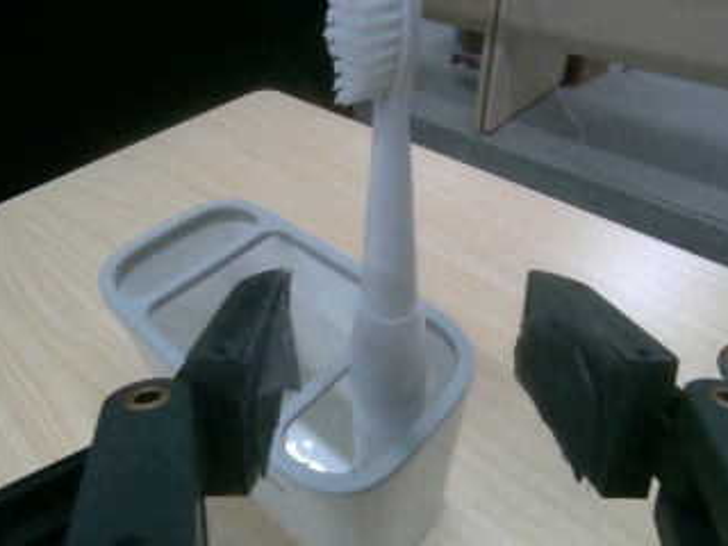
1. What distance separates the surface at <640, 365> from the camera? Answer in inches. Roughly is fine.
3in
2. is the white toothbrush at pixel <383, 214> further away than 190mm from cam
no
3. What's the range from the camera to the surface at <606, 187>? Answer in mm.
1774mm
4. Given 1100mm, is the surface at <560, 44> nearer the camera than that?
no
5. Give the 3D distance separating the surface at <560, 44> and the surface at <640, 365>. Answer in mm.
1916mm
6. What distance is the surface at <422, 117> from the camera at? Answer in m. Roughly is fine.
2.20m
